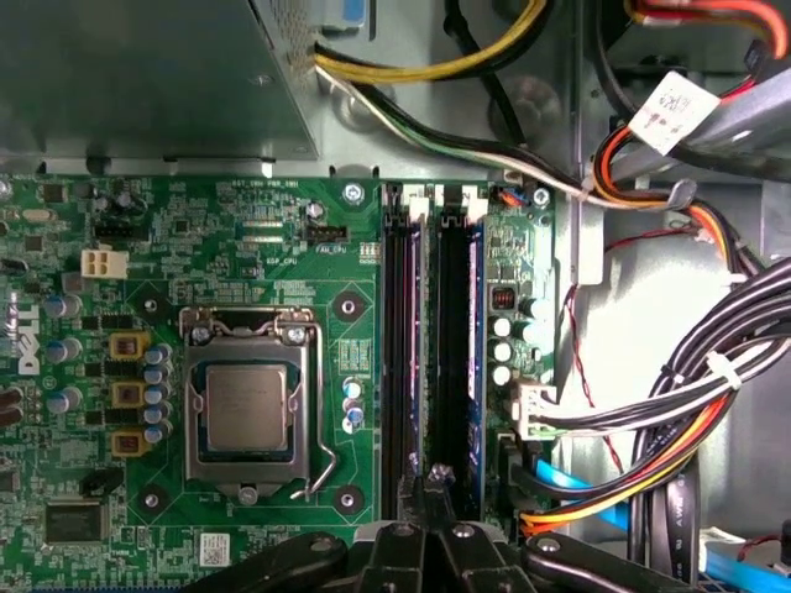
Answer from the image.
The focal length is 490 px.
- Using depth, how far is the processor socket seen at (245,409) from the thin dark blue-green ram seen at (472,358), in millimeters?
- 86 mm
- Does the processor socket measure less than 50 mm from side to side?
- yes
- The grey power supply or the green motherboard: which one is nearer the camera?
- the grey power supply
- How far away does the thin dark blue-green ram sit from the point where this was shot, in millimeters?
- 173 mm
